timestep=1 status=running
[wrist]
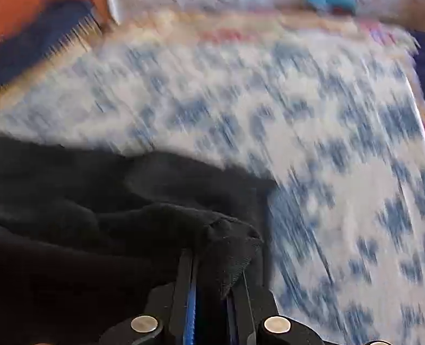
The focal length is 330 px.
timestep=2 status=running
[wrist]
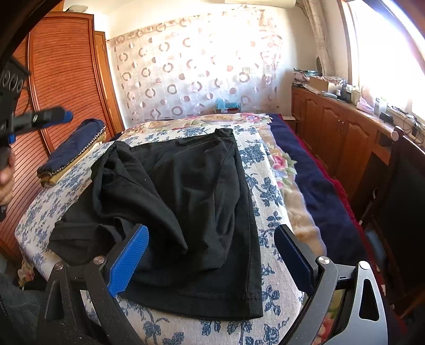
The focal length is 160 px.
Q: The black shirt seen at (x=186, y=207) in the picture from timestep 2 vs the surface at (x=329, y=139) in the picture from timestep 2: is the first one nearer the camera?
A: yep
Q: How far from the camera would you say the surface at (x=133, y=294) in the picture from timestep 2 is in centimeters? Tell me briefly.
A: 11.7 cm from the camera.
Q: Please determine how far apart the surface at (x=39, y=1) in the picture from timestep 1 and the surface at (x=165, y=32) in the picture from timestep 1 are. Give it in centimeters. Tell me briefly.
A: 56.0 cm or so.
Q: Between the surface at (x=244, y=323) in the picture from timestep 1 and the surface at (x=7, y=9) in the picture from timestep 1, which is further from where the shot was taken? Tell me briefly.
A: The more distant is the surface at (x=7, y=9) in the picture from timestep 1.
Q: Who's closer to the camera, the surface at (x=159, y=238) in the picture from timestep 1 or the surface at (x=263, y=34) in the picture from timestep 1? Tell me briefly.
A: Going with the surface at (x=159, y=238) in the picture from timestep 1.
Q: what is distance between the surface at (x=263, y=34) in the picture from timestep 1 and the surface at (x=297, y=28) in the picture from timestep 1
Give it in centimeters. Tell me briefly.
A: Somewhere around 15.7 cm.
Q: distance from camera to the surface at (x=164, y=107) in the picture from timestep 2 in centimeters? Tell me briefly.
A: Roughly 203.0 cm from the viewpoint.
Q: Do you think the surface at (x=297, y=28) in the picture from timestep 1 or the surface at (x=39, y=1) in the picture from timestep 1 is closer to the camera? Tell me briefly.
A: The surface at (x=39, y=1) in the picture from timestep 1 is the nearer one.
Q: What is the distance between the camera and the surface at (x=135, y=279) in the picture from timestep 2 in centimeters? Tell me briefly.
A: The depth is 12.6 cm.
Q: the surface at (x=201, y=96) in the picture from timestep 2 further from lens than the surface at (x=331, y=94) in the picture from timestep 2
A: yep
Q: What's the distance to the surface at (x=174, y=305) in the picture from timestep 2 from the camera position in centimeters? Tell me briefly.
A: The camera is 10.9 cm from the surface at (x=174, y=305) in the picture from timestep 2.
